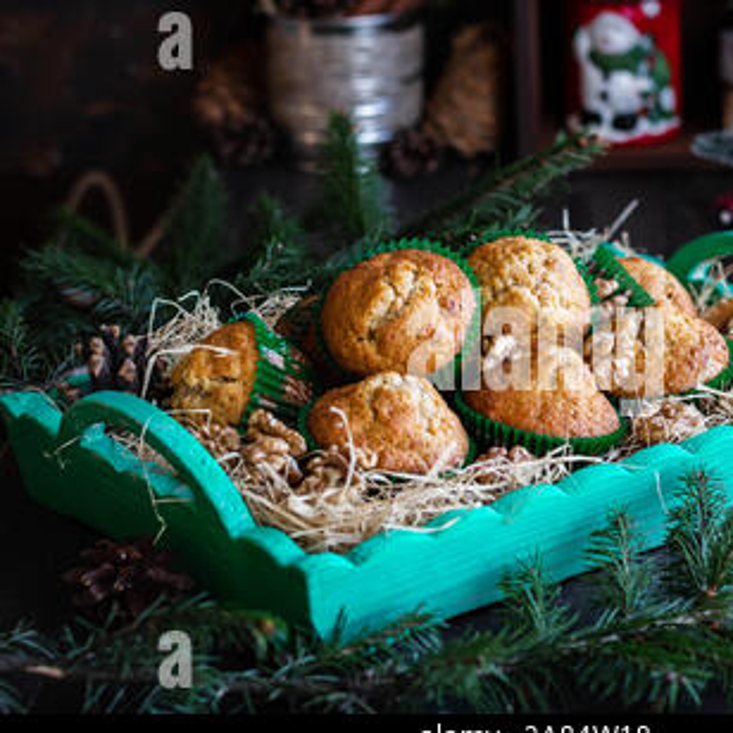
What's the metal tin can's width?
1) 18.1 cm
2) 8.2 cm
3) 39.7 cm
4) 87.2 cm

2)

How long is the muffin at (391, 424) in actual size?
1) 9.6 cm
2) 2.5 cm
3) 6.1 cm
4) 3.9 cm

3)

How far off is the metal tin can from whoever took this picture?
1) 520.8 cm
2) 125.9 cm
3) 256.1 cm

2)

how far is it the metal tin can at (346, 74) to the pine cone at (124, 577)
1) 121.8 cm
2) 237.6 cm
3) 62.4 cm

3)

